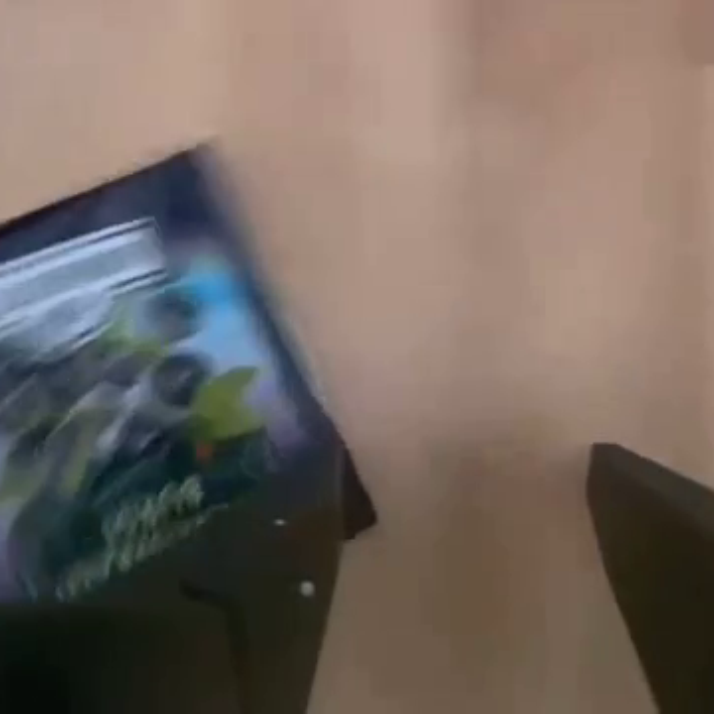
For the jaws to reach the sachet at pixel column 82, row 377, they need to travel 7.0 cm to the left, 1.2 cm up and 1.1 cm forward.
